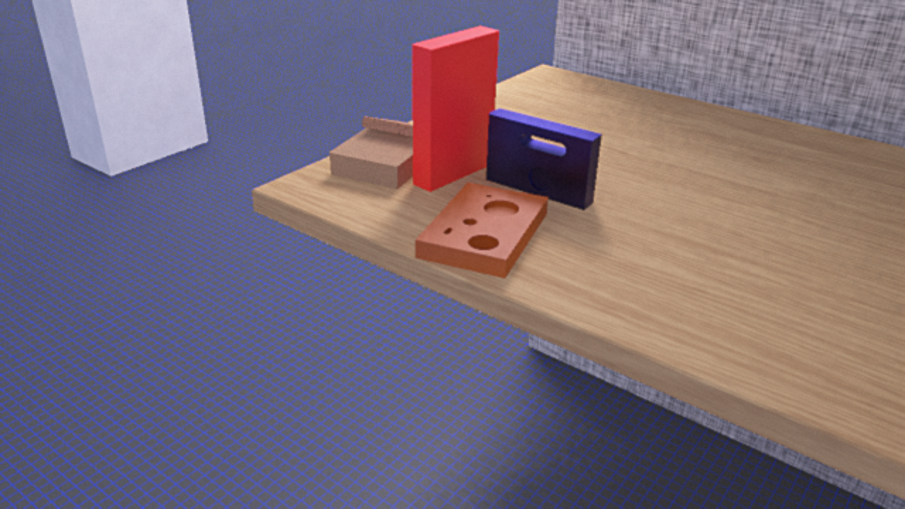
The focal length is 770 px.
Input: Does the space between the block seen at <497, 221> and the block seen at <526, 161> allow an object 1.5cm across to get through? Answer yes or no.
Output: yes
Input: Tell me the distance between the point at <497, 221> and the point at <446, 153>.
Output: 13.7cm
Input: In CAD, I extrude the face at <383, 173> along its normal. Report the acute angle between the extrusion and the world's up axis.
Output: 90 degrees
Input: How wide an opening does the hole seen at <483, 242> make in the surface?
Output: 3.1cm
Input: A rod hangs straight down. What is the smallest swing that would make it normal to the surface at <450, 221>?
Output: 0 degrees
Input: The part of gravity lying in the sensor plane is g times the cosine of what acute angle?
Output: 31 degrees
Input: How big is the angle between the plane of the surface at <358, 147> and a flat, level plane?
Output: 0 degrees
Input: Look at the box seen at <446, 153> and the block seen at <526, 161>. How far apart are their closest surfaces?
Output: 2.0cm
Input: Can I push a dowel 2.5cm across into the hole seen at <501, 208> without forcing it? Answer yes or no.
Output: yes
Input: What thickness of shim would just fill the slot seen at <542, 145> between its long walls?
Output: 1.4cm
